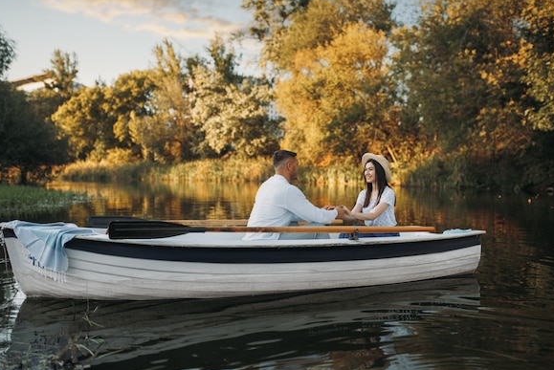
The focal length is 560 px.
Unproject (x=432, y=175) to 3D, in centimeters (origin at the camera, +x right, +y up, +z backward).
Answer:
(721, 44, -2596)

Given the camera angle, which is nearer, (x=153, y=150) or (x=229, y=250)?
(x=229, y=250)

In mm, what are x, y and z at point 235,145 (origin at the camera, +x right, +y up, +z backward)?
(-2942, 2804, -40110)

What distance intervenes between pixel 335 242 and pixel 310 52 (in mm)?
29768

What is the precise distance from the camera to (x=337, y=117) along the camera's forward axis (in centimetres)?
3129

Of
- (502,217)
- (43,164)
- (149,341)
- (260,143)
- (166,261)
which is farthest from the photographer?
(260,143)

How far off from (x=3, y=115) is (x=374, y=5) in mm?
23607

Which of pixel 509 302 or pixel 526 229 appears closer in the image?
pixel 509 302

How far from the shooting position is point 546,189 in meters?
22.3

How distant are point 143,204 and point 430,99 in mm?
12335

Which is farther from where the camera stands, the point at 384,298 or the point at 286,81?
the point at 286,81

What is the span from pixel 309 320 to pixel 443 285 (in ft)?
7.32

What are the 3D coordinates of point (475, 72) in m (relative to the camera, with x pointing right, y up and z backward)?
(7.81, 4.45, -22.19)

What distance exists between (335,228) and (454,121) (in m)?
18.7

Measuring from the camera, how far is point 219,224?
660cm

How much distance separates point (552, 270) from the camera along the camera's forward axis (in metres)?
7.38

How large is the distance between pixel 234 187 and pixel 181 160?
55.1 ft

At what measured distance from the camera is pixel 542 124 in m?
17.6

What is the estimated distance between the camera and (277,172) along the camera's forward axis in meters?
5.92

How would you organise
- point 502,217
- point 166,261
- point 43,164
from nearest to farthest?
1. point 166,261
2. point 502,217
3. point 43,164

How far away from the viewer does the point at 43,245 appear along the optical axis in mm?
5208

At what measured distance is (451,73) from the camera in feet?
73.6

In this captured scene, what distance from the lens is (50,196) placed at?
17.5m
